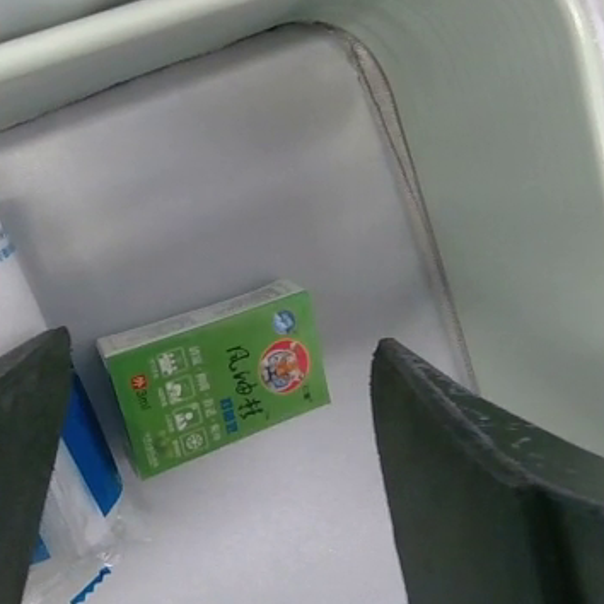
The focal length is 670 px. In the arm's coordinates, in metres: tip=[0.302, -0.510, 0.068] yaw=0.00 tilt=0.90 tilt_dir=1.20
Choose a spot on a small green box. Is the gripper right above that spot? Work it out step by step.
Small green box: at (203, 377)
Spot straight below the gripper: (186, 335)
Offset right in the image ~ 0.005 m
Offset up in the image ~ -0.012 m
Image right, in the arm's axes = (cos(yaw), sin(yaw)) = (cos(0.00), sin(0.00)) = (1.000, 0.000)
Image up, in the arm's axes = (-sin(yaw), cos(yaw)) = (0.000, 1.000)
Move = offset right * image right + offset up * image up = 0.005 * (1.000, 0.000) + (-0.012) * (0.000, 1.000) = (0.005, -0.012) m
Goal = tip + move = (0.302, -0.510) + (0.005, -0.012) = (0.307, -0.522) m
Length of the move = sqrt(0.005**2 + (-0.012)**2) = 0.013 m
Lined up (within 0.02 m)? 0.013 < 0.02, so yes
